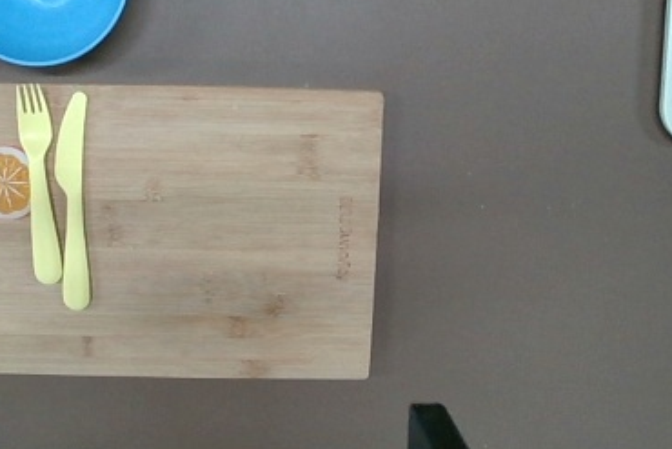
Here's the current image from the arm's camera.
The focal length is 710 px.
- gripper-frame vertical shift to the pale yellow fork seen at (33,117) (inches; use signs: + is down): -2
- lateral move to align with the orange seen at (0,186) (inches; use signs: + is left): +7
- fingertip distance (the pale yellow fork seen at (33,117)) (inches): 16
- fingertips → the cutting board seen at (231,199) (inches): 16
